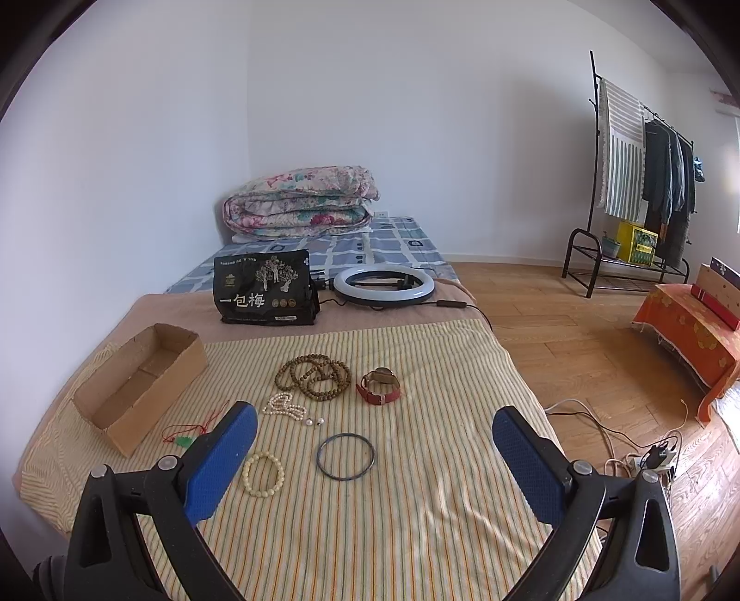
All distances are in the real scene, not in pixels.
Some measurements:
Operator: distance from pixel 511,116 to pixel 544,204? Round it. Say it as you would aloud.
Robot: sixty-six centimetres
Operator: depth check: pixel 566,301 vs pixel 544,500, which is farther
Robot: pixel 566,301
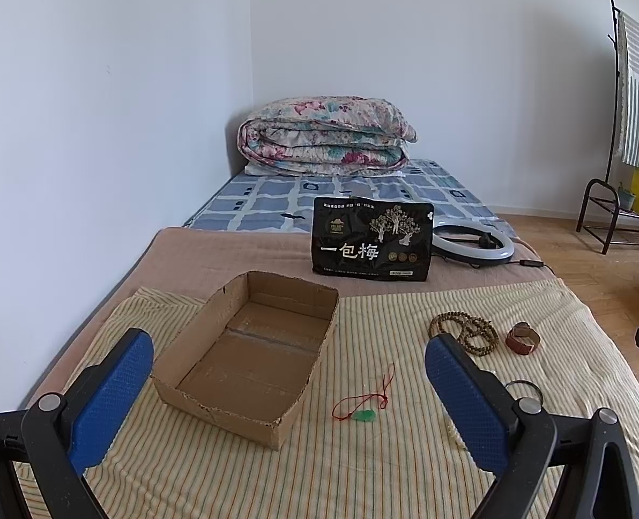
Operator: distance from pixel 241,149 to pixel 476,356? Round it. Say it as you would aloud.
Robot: one hundred sixteen centimetres
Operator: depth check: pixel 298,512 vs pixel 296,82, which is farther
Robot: pixel 296,82
